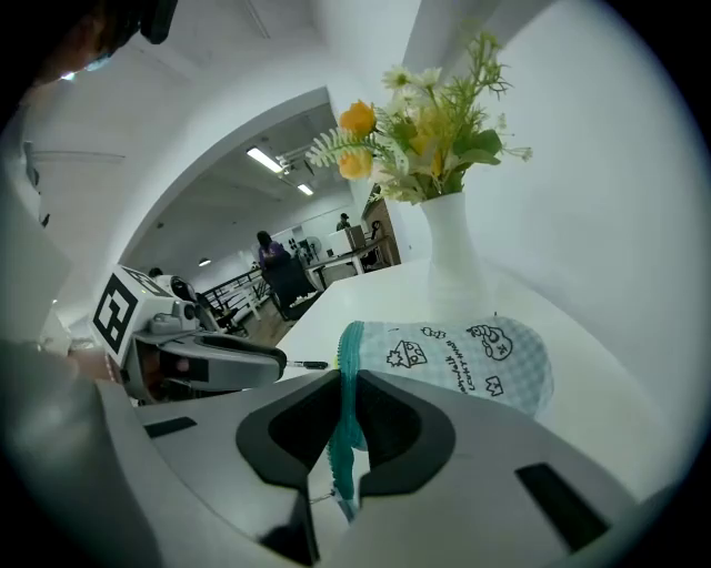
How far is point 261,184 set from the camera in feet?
10.670

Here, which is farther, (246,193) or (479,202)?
(246,193)

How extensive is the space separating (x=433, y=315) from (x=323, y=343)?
23.3cm

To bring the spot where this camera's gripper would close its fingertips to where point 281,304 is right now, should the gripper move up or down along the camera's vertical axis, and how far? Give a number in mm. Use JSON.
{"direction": "down", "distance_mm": 130}

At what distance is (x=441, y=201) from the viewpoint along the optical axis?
0.163 metres

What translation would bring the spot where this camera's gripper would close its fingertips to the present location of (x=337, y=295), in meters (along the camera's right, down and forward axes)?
(-0.050, -0.024, 0.517)

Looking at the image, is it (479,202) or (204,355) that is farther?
(479,202)

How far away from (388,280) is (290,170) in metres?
3.932

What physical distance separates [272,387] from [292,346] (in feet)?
1.089

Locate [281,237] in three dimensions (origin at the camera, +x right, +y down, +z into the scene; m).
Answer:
(-1.927, -1.366, 4.262)

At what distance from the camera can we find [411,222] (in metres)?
1.029

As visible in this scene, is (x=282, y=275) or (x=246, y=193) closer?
(x=282, y=275)

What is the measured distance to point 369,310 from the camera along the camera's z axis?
1.407 feet

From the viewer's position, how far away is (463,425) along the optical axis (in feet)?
0.150

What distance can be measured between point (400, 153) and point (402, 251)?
129.6 centimetres

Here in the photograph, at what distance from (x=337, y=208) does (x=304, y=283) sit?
10.016 feet

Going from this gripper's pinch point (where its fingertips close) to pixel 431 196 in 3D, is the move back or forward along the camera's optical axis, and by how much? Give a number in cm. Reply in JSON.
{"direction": "forward", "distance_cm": 6.8}

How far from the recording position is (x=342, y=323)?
16.09 inches

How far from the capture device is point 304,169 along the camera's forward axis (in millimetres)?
3360

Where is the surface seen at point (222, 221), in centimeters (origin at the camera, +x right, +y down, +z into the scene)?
(-340.5, -175.8, 359.0)

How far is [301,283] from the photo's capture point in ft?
6.549

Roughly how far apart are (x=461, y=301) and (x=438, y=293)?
0.104ft

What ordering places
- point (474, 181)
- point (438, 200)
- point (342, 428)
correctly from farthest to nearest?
point (474, 181)
point (438, 200)
point (342, 428)

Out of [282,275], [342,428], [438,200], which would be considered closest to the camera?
[342,428]

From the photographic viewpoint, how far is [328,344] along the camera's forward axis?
0.343 m

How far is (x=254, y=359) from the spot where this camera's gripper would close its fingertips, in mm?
74

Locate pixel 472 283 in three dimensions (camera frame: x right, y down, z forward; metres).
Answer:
(0.147, -0.006, 0.180)
